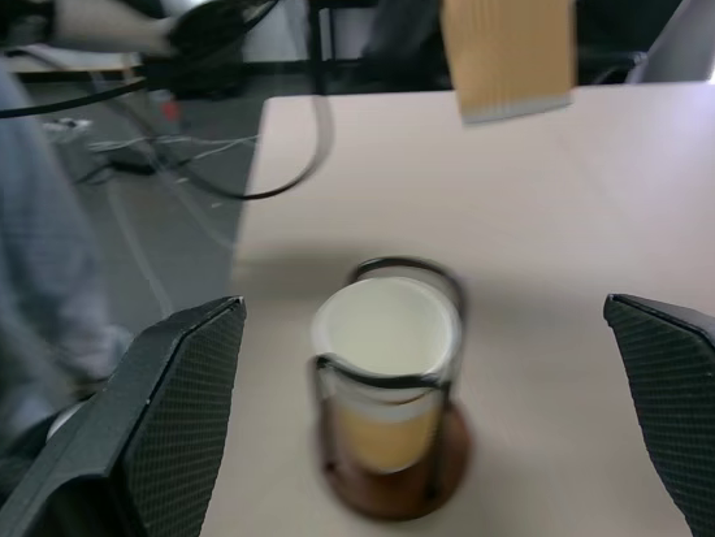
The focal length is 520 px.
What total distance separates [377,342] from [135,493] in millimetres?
198

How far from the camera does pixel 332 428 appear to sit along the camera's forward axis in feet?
1.05

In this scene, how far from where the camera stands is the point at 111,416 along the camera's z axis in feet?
0.21

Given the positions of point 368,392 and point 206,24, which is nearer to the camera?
point 368,392

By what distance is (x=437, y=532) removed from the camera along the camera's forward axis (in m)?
0.29

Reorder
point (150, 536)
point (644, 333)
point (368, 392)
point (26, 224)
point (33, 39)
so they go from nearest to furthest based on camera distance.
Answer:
point (150, 536)
point (644, 333)
point (368, 392)
point (33, 39)
point (26, 224)

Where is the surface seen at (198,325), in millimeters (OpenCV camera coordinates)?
(-25, 9, 81)

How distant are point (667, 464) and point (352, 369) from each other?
0.17 m

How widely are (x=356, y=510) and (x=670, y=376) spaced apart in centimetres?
25.9

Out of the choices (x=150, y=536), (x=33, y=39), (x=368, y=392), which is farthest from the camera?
(x=33, y=39)

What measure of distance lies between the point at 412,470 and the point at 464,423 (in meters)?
0.05

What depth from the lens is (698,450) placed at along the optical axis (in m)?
0.07

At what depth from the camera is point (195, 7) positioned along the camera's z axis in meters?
0.34

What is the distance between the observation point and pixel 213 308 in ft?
0.30

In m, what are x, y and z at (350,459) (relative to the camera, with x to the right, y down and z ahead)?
(-0.004, 0.117, 0.315)

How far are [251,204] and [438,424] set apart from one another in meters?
0.32

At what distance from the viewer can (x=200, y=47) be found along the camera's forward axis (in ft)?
1.18

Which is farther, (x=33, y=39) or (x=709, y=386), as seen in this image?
(x=33, y=39)

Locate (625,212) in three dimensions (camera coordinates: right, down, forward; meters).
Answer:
(0.267, -0.055, 0.499)

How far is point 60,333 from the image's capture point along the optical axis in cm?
94.4

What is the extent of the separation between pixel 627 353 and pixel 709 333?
2.3cm

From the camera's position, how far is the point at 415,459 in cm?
30.9

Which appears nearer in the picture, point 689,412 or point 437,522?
point 689,412
